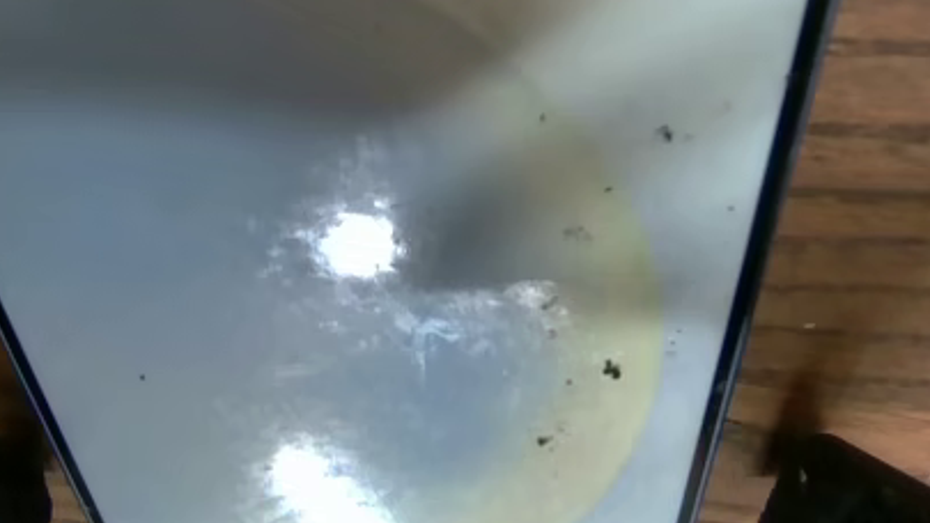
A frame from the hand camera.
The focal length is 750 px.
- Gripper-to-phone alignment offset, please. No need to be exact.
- 0 inches left / 2 inches up.
